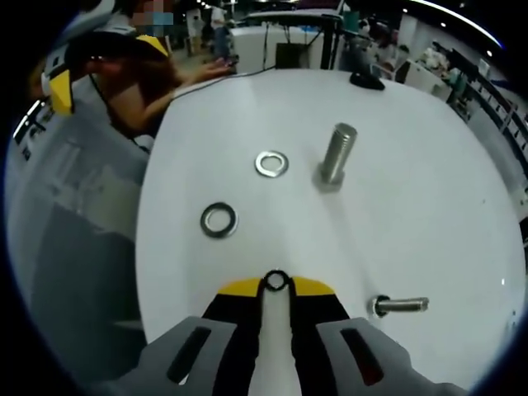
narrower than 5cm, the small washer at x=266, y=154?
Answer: yes
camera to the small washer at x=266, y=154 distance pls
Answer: 194mm
